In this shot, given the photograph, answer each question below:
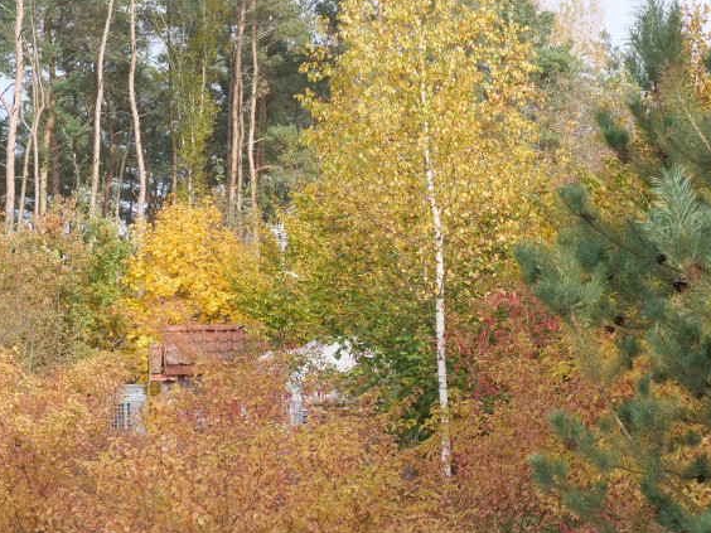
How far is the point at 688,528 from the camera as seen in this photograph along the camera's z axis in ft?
16.1

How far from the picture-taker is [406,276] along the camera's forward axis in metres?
13.3

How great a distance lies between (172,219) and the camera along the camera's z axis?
28.2 metres

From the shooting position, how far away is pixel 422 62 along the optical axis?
13.1 m

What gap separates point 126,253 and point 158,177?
15.9m

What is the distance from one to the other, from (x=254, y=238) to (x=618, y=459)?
82.6ft

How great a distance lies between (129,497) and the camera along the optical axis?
21.2 ft

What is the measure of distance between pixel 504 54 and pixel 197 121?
23.7 metres

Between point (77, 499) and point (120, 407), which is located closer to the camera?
point (77, 499)

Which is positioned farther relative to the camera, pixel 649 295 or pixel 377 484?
pixel 377 484

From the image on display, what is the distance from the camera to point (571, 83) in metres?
34.1

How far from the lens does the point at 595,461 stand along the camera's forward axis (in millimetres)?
5298

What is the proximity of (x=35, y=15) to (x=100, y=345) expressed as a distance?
48.9 feet

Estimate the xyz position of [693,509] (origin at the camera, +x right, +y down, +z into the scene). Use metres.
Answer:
(1.69, 1.21, 5.40)

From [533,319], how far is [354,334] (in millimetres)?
4309

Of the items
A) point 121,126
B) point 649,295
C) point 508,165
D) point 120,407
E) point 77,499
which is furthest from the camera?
point 121,126

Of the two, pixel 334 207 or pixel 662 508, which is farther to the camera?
pixel 334 207

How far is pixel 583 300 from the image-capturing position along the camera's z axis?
4.79 metres

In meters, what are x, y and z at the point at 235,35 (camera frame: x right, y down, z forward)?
(-4.38, -8.39, 38.21)

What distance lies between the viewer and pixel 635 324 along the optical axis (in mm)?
5472

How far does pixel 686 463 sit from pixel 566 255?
1.28m

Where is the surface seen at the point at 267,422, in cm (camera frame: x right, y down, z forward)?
(-60, 107, 736)

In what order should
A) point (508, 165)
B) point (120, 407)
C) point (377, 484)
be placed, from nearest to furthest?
point (377, 484) → point (508, 165) → point (120, 407)
